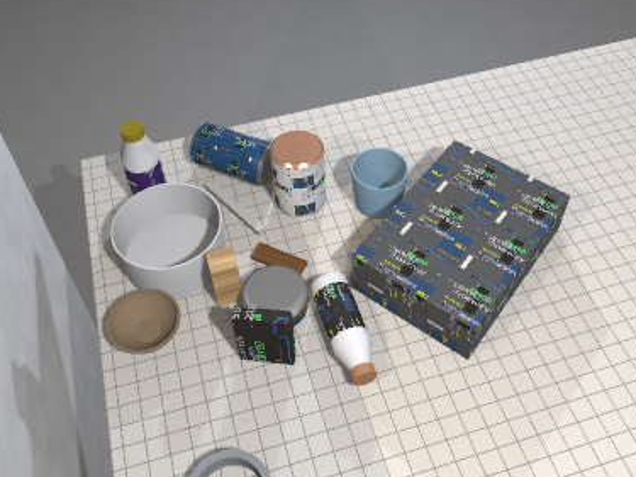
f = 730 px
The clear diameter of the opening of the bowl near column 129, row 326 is 3.4 inches.
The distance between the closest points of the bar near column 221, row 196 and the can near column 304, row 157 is 1.5 inches.
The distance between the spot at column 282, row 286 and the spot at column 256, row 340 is 3.7 inches.
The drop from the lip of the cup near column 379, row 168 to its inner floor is 2.7 inches.
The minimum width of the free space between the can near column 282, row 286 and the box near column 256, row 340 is 0.9 inches.
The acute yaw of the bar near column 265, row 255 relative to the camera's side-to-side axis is 27°.
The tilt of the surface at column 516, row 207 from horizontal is 0°.
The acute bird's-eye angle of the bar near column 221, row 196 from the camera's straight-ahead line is 41°.
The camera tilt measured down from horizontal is 53°.
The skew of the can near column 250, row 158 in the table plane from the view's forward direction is 63°.
